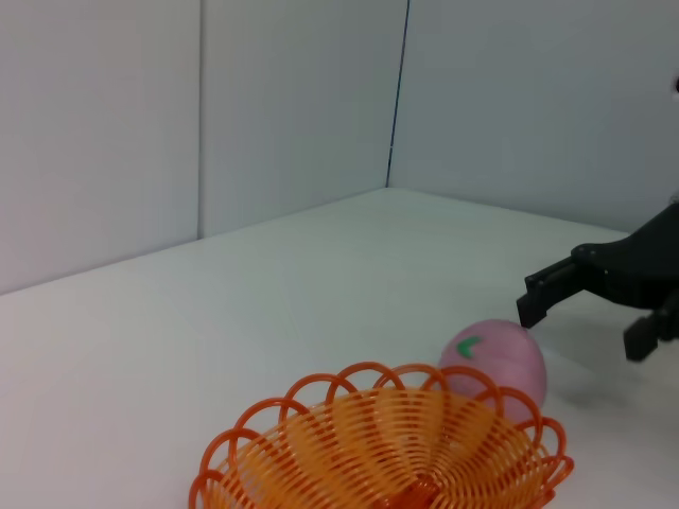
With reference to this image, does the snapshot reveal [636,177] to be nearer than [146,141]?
No

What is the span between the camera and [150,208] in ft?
1.87

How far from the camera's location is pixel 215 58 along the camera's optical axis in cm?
58.9

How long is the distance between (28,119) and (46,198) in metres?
0.06

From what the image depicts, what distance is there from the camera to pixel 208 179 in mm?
618

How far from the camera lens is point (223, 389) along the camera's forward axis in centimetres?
37.8

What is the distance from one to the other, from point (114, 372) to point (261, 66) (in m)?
0.37

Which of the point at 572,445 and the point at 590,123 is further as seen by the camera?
the point at 590,123

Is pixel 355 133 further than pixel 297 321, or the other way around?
pixel 355 133

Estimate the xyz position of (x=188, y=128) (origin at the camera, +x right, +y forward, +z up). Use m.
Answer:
(-0.129, 0.582, 0.116)

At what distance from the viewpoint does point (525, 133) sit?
0.82 meters

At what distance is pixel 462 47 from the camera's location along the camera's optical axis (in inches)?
32.59

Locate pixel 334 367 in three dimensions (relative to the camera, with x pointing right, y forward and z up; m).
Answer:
(0.002, 0.413, -0.070)

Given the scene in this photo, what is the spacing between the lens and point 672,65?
727 mm

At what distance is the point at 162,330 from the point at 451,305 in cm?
22.8

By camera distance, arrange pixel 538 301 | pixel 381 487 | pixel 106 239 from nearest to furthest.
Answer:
pixel 381 487 < pixel 538 301 < pixel 106 239

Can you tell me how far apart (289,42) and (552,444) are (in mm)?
478

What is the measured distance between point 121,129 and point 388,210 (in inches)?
14.53

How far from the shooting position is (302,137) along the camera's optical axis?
724 millimetres

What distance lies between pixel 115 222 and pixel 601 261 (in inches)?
14.80

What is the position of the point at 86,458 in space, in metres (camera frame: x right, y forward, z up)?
(-0.117, 0.310, -0.096)

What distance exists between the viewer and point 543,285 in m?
0.41

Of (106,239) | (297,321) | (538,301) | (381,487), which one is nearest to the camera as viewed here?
(381,487)
